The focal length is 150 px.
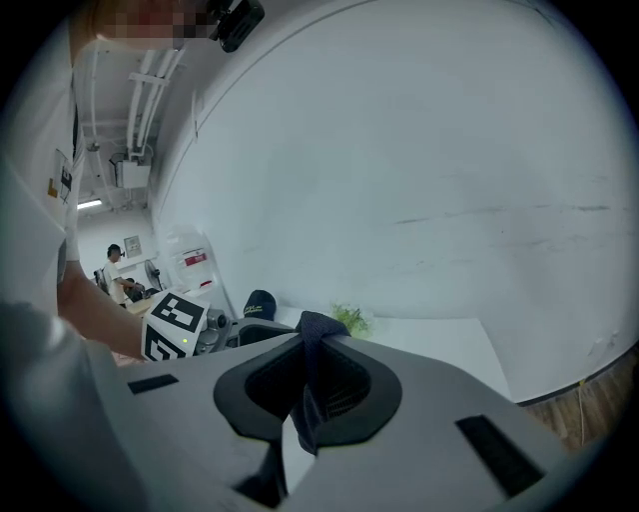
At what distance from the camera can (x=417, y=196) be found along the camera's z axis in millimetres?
376

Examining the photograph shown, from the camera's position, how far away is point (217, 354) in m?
0.061

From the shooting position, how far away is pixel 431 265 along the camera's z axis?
1.292 ft

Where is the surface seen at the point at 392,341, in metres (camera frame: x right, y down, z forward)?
(0.214, 0.249, 0.369)

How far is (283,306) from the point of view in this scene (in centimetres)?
72.3

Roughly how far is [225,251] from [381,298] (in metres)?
0.983

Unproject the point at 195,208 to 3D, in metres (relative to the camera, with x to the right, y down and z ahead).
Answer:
(-1.069, -0.398, 1.073)

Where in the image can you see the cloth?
(312, 385)

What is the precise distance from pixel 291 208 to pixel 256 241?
286 millimetres

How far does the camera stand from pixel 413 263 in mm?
422

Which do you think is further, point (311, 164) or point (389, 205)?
point (311, 164)

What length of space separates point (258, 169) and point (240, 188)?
0.169 meters

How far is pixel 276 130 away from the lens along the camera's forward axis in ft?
1.760

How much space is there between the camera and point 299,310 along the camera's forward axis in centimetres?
65.9

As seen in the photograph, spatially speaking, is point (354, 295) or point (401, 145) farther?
point (354, 295)

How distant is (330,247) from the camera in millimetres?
550

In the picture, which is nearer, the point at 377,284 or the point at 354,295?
the point at 377,284

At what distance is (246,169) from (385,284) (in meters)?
0.824
